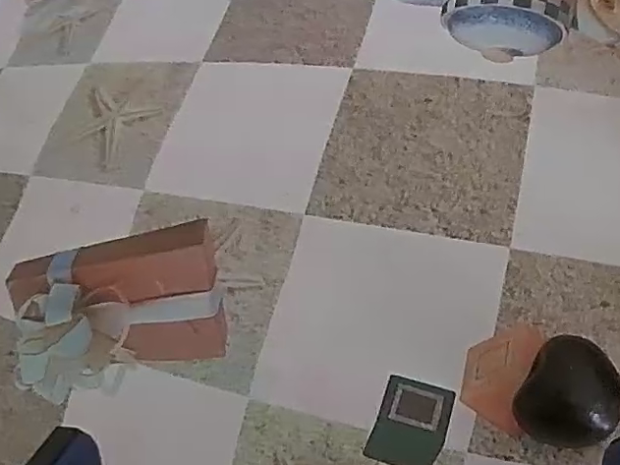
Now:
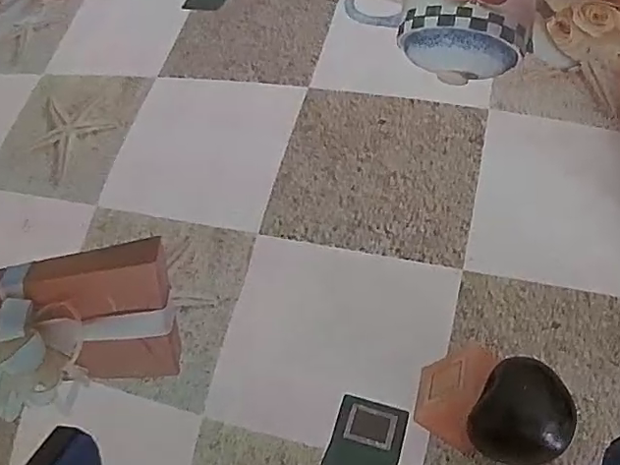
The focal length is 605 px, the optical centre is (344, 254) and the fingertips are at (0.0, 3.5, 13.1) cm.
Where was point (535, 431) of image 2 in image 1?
[583, 411]
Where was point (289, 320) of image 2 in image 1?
[336, 301]
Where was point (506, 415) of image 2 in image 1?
[553, 395]
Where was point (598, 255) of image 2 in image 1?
out of view
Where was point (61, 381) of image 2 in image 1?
[108, 365]
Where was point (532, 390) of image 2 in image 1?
[580, 370]
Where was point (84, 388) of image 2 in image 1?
[130, 371]
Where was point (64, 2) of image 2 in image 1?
out of view
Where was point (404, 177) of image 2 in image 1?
[450, 156]
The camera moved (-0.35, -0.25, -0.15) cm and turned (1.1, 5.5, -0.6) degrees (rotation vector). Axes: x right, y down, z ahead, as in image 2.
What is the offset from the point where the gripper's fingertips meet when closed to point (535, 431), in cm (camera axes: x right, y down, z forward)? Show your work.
Match in image 1: (583, 411)
Lens distortion: too large to triangulate
Depth ≈ 14.2 cm
Right of the camera ≈ 4.8 cm
Down from the camera ≈ 4.4 cm
Offset = (right, down, depth) - fingertips = (4.8, 4.4, 14.2) - (0.0, 3.5, 13.1) = (4.8, 0.9, 1.1) cm
If I closed now, would that point be between the fingertips? maybe
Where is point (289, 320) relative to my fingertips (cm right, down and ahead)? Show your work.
Match in image 1: (336, 301)
Lens distortion: small
Without the rotation = (336, 301) rotated by (-1.1, -5.5, 0.6) degrees = (277, 313)
Shift in x = 277 - 289 = -12 px
Pixels from centre = 277 - 344 = -67 px
Depth = (focal length × move right - pixels from centre × move ahead) / shift = (605 × (-0.35) - (-67) × (-0.15)) / (-12) = (-211.75 - 10.05) / (-12) = -221.8 / (-12) = 18.5 cm
Right of the camera = (x - centre x) × depth / focal length = (289 - 344) × 18.5 / 605 = -1.7 cm
Down from the camera = (y - centre y) × depth / focal length = (320 - 254) × 18.5 / 605 = 2.0 cm
Offset = (right, down, depth) - fingertips = (-1.7, 2.0, 18.5) - (0.0, 3.5, 13.1) = (-1.7, -1.5, 5.4) cm
If I closed now, would that point be between the fingertips? no
